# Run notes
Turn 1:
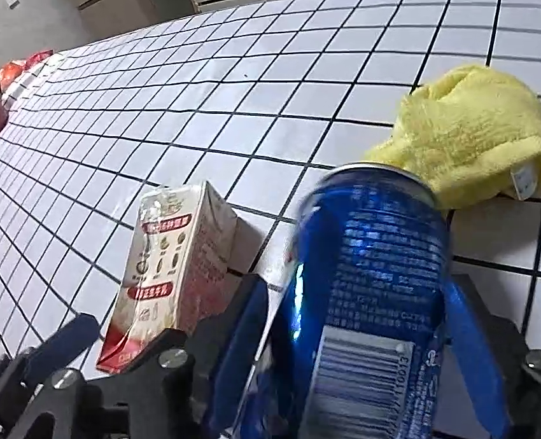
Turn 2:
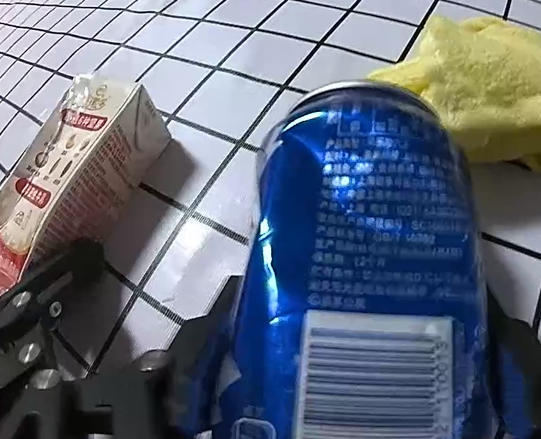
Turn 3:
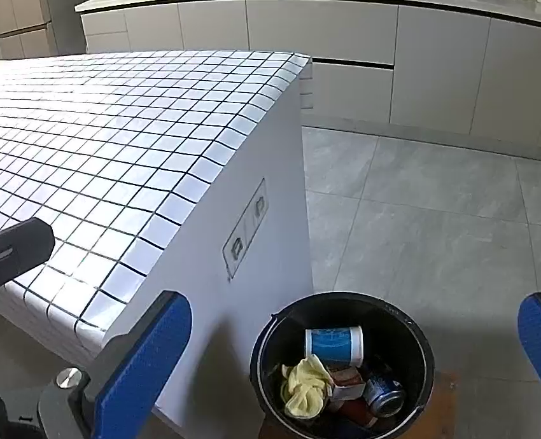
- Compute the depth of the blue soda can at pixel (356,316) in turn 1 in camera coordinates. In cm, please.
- Close to 10.5 cm.
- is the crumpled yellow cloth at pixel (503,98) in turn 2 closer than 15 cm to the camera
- Yes.
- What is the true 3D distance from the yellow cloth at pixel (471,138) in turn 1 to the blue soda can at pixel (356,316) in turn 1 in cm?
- 8.8 cm
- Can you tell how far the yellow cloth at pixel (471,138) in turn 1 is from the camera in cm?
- 13.8 cm from the camera.
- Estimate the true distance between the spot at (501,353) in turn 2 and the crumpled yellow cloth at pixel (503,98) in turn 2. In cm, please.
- About 7.9 cm, straight-line.
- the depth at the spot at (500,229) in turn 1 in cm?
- Close to 15.5 cm.
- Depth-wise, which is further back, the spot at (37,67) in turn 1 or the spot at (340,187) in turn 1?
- That's the spot at (37,67) in turn 1.
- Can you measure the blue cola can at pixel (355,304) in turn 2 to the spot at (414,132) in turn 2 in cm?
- I'd say 4.5 cm.
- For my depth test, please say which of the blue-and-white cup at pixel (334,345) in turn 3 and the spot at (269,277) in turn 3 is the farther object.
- The spot at (269,277) in turn 3 is deeper.
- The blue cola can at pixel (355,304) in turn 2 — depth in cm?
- About 7.5 cm from the camera.
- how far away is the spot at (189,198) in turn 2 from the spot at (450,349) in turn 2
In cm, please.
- approx 12.0 cm
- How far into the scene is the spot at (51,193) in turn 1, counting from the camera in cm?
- About 38.0 cm.
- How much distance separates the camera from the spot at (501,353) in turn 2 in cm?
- The camera is 7.6 cm from the spot at (501,353) in turn 2.
